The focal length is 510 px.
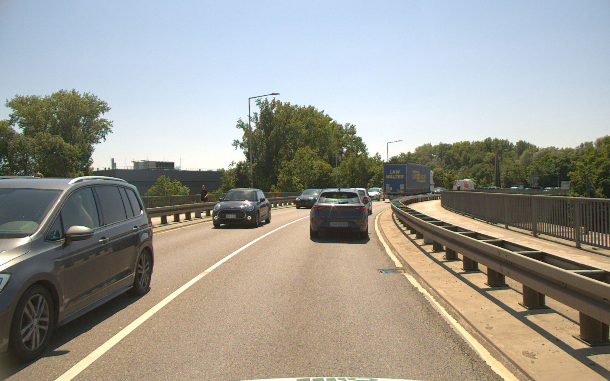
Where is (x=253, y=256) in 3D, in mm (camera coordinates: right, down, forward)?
(-1251, 1448, 11313)

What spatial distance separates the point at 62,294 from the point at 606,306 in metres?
4.83

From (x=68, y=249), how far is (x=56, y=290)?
1.57 ft

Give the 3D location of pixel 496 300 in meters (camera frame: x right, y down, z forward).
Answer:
(2.32, 1.34, 6.38)

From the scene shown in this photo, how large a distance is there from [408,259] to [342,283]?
103 inches

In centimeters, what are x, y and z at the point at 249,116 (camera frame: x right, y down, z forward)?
(-498, -554, 4211)

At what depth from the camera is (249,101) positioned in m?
42.2

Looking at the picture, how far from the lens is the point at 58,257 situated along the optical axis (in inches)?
194

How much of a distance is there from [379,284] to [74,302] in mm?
4603

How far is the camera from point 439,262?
9497 millimetres

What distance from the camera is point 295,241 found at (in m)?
14.4

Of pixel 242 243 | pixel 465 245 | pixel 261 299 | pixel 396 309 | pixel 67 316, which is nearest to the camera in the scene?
pixel 67 316

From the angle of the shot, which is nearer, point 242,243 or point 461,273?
point 461,273

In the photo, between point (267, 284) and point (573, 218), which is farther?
point (573, 218)

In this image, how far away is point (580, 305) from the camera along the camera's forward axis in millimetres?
4352

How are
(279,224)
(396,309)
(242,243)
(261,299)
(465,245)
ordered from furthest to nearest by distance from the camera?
(279,224), (242,243), (465,245), (261,299), (396,309)

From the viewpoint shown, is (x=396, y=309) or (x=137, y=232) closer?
(x=396, y=309)

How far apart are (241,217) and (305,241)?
566 centimetres

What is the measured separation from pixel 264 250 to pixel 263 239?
7.79ft

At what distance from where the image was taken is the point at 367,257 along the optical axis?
36.6ft

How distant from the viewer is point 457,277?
809 centimetres

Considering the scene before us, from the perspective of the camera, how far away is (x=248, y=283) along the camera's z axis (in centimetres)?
819

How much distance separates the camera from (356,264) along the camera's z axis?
33.5 ft
